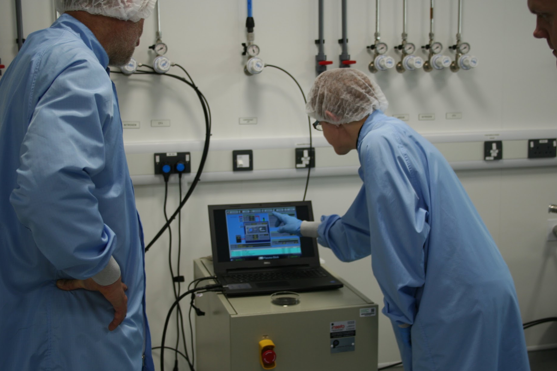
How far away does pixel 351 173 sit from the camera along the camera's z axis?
8.13ft

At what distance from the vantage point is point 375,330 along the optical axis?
5.19 feet

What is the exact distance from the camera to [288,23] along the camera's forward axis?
7.69ft

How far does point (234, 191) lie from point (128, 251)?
1.20 metres

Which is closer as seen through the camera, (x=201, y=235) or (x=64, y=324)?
(x=64, y=324)

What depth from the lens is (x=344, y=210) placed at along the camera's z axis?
8.22 ft

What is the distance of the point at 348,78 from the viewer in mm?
1651

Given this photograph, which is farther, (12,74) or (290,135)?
(290,135)

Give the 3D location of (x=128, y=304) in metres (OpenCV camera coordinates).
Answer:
(-0.35, 0.28, 1.20)

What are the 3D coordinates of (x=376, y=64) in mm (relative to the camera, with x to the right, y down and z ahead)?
(458, -566, 2390)

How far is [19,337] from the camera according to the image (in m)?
1.09

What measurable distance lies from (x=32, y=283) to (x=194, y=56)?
1409 mm

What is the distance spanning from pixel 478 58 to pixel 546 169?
72 centimetres

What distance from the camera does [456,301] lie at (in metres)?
1.44

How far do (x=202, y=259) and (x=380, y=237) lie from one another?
0.99 m

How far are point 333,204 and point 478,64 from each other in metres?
1.04

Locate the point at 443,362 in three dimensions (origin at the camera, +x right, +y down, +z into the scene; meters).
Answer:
(0.47, 0.51, 1.45)

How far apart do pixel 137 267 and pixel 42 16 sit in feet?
4.59

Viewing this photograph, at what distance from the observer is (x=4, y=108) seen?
1095 mm

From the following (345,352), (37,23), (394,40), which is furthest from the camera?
(394,40)

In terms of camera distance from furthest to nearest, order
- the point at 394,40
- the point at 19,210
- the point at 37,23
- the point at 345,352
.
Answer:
the point at 394,40 → the point at 37,23 → the point at 345,352 → the point at 19,210

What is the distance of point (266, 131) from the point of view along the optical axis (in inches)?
93.6
